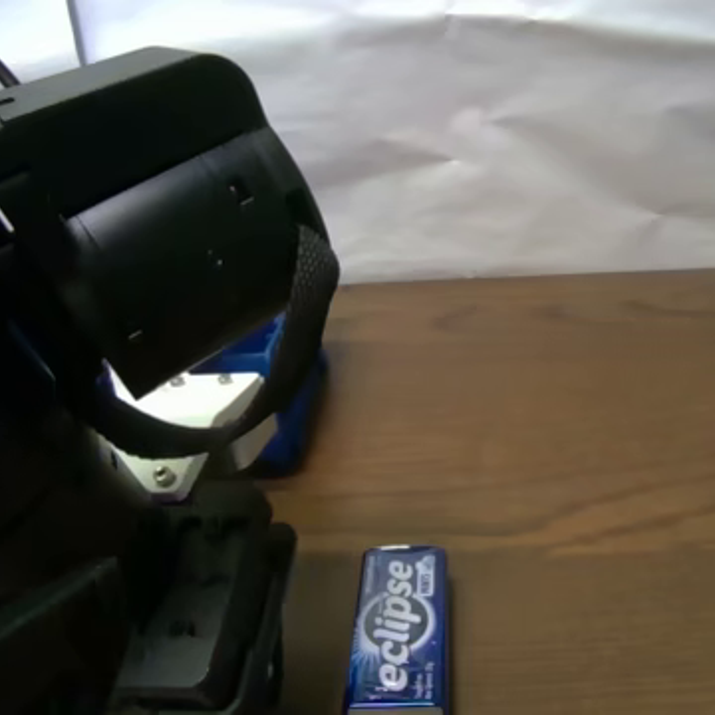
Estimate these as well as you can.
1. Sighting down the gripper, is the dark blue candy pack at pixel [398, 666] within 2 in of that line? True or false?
False
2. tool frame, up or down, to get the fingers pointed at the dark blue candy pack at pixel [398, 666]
Down
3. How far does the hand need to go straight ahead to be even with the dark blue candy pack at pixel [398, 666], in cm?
8.6 cm
